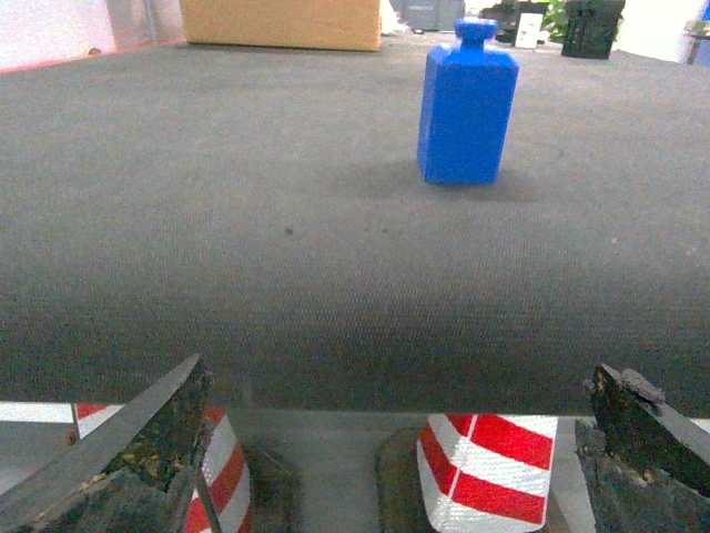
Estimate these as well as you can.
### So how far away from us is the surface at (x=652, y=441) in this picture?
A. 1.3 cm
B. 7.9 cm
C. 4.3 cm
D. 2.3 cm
B

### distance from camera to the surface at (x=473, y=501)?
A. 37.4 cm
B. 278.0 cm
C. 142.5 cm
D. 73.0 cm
D

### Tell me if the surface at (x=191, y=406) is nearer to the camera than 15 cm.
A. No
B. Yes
B

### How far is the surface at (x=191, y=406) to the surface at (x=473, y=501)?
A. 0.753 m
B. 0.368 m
A

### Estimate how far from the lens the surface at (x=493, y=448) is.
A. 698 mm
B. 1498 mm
A

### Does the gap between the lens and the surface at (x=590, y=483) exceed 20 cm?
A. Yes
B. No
B

